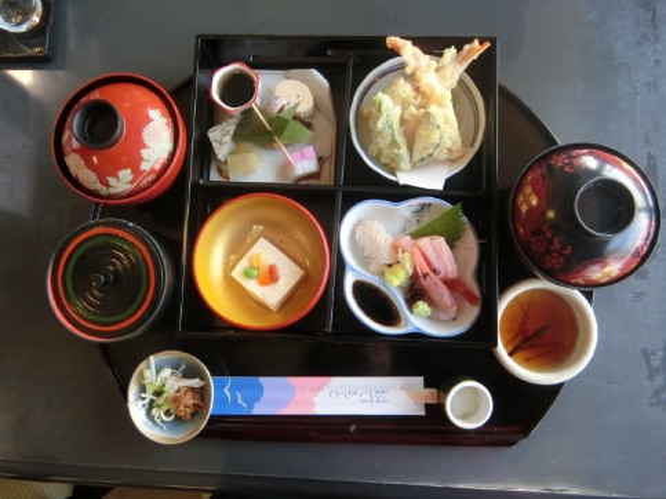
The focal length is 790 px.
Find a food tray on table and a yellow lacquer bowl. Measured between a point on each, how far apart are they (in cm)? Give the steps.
Food tray on table: pixel (330, 317), depth ≈ 66.6 cm
Yellow lacquer bowl: pixel (240, 239), depth ≈ 72.5 cm
Difference across the image ≈ 10.7 cm
Depth difference = 72.5 − 66.6 = 5.9 cm
Straight-line distance = √(difference across the image² + depth difference²) = √(10.7² + 5.9²) = 12.2 cm
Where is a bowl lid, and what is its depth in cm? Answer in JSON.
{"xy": [585, 215], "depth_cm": 60.8}
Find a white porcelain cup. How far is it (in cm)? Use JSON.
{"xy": [545, 331], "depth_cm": 69.8}
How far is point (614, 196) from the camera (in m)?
0.607
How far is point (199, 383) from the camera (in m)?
0.672
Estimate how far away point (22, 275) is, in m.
0.748
